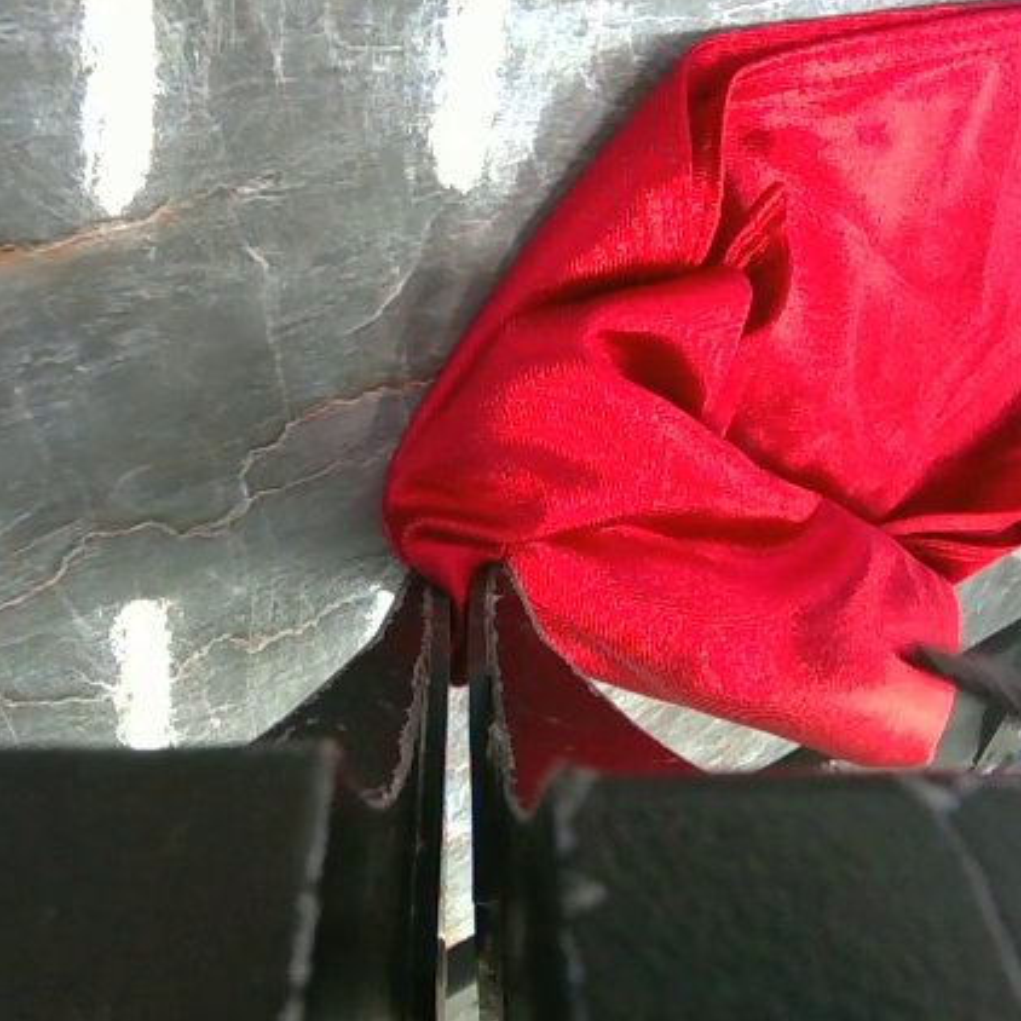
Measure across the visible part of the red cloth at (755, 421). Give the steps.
Real span: about 13.6 cm
Opposite edges: (622, 686), (964, 8)
Span in pixels = sqrt((964 - 622)^2 + (686 - 8)^2) = 759 px
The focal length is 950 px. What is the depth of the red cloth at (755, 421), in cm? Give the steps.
Depth = focal length * real span / span in pixels = 950 * 13.6 / 759 = 17.0 cm
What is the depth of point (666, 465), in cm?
15.0
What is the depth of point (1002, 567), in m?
0.352
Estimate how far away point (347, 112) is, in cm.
10.9
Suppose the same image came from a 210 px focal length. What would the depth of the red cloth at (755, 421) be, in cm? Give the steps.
Depth = focal length * real span / span in pixels = 210 * 13.6 / 759 = 3.8 cm
